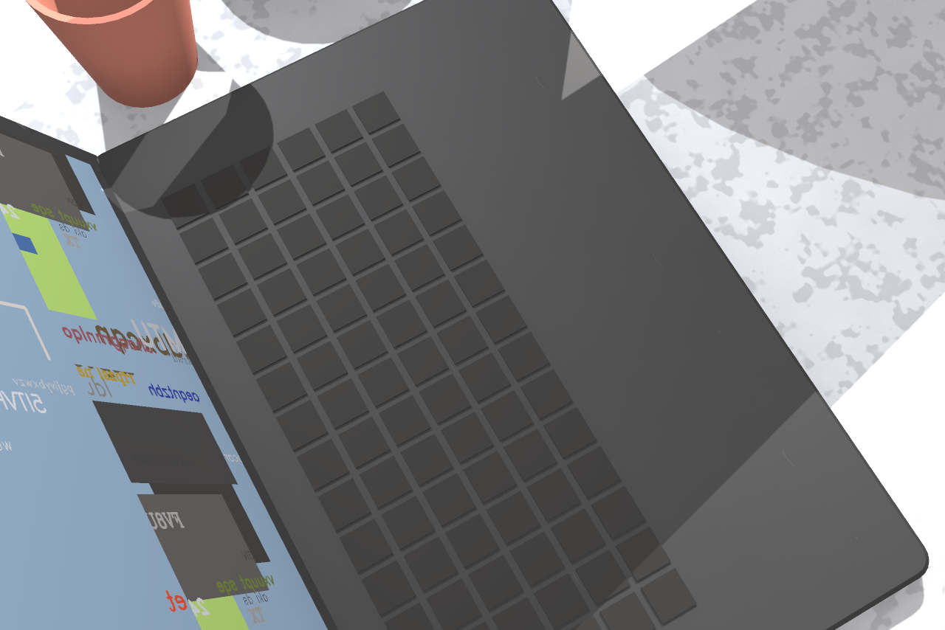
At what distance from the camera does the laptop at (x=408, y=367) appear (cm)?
52.5 centimetres.
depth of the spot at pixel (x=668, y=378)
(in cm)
52.5 centimetres.
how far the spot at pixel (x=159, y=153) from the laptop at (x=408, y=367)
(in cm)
15.1 centimetres.
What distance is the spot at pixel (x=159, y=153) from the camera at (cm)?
56.0 centimetres.
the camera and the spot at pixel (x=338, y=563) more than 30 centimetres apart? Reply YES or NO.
YES.
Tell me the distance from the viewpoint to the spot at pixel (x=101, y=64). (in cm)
53.5 centimetres.
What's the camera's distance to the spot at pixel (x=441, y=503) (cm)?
50.6 centimetres.
